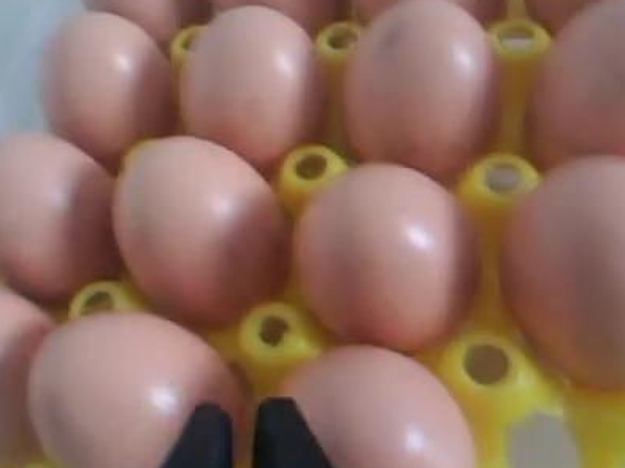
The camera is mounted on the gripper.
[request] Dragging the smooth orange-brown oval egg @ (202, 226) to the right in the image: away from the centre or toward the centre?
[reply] toward the centre
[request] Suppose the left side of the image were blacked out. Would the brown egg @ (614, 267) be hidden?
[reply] no
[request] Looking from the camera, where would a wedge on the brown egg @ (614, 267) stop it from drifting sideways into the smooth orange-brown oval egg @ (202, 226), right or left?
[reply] left
